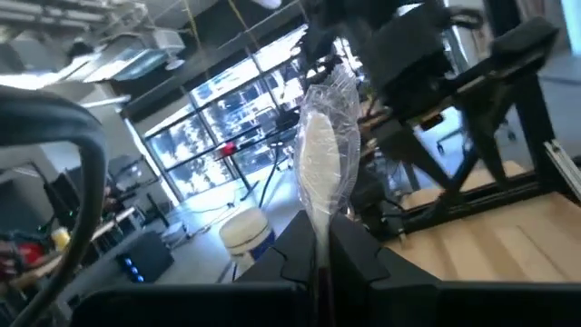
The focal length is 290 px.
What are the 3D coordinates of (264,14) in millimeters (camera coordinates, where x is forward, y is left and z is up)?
(4278, 405, 2224)

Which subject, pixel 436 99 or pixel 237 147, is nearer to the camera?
pixel 436 99

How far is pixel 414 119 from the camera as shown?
240 millimetres

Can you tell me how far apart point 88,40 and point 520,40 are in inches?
174.56

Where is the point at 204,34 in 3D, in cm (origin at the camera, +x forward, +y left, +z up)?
(453.4, 135.8, 204.8)

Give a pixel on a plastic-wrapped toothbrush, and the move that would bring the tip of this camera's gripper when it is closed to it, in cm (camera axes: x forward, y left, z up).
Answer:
(320, 159), offset (-0.7, 0.0, 2.1)

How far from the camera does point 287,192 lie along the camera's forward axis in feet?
12.923

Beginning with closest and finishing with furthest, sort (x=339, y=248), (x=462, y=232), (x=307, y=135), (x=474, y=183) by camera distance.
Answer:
(x=339, y=248) → (x=307, y=135) → (x=462, y=232) → (x=474, y=183)

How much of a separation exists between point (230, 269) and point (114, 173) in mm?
2378

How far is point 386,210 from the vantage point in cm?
70.7

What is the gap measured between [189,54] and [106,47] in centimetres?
121.2

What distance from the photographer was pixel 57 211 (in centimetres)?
345.2

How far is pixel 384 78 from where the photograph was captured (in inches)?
7.96

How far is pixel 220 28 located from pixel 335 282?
4995 millimetres

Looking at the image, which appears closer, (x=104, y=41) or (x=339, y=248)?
(x=339, y=248)

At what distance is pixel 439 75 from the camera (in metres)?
0.223

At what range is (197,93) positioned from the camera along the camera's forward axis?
481.6cm

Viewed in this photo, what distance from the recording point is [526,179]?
622 millimetres
